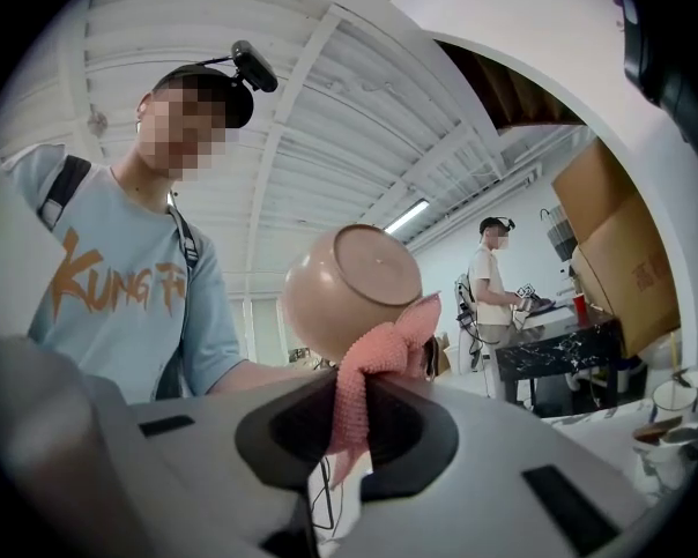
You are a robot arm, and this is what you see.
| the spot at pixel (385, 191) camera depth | 244.9cm. |
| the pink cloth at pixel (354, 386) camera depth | 9.2cm. |
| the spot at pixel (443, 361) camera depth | 273.1cm. |
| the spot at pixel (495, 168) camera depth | 174.9cm. |
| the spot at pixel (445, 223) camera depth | 299.6cm. |
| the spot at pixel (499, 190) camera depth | 212.1cm. |
